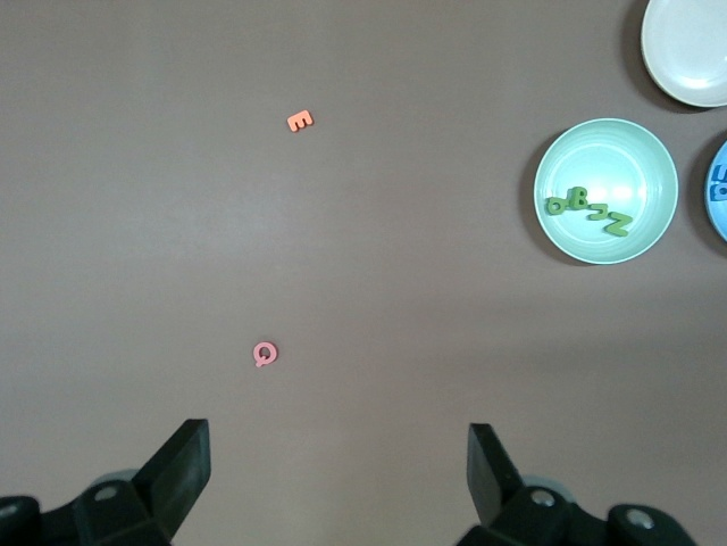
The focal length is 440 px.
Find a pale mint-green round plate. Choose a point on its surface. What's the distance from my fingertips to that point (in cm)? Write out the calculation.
Where the fingertips would meet: pixel (339, 444), depth ≈ 16.4 cm
Pale mint-green round plate: pixel (607, 182), depth ≈ 62.0 cm
Ahead = object depth - fingertip depth = 62.0 - 16.4 = 45.6 cm
Right of the fingertips ≈ 35.1 cm
Down from the fingertips ≈ -19.7 cm
Distance = √(ahead² + right² + down²) = √(45.6² + 35.1² + (-19.7)²) = 60.8 cm
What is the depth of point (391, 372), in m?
0.644
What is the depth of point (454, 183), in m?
0.627
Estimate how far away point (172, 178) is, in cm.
62.9
